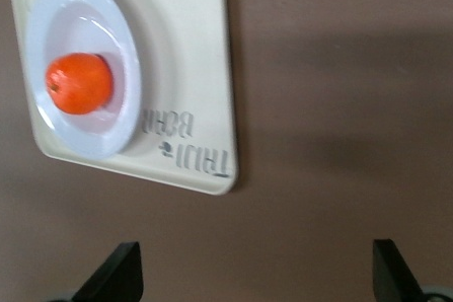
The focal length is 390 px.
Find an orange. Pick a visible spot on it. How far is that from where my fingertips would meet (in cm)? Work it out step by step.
Where the fingertips would meet: at (258, 245), depth ≈ 16.4 cm
Orange: at (79, 83), depth ≈ 44.8 cm
Forward = object depth − fingertip depth = 44.8 − 16.4 = 28.4 cm
Right of the fingertips ≈ -22.4 cm
Down from the fingertips ≈ -8.2 cm
Total distance = √(forward² + right² + down²) = √(28.4² + (-22.4)² + (-8.2)²) = 37.1 cm
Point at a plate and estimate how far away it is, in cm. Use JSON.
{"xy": [115, 41], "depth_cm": 47.0}
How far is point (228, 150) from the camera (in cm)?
41.1
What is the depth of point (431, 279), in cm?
32.6
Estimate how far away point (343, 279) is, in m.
0.370
